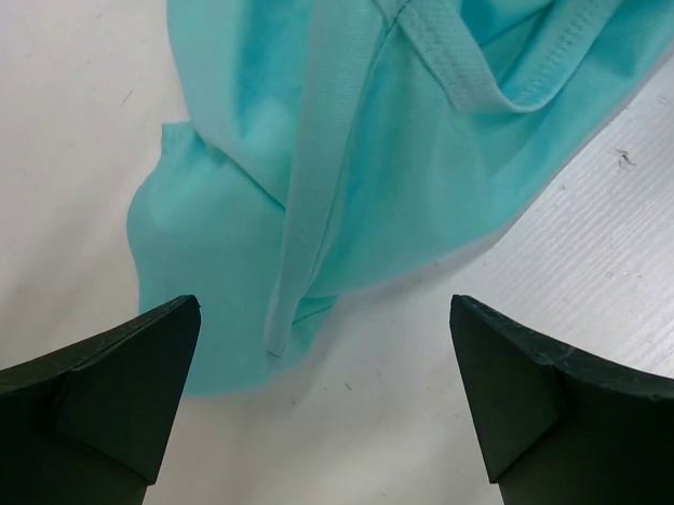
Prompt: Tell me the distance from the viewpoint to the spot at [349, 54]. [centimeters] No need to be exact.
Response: 13 centimeters

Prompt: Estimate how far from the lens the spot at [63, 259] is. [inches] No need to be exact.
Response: 11 inches

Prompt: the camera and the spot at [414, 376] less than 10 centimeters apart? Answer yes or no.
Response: no

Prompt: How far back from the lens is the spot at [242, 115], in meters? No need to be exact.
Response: 0.20 meters

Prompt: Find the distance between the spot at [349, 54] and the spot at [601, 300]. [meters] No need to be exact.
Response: 0.15 meters

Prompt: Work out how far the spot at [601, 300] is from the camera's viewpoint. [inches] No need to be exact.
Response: 7 inches

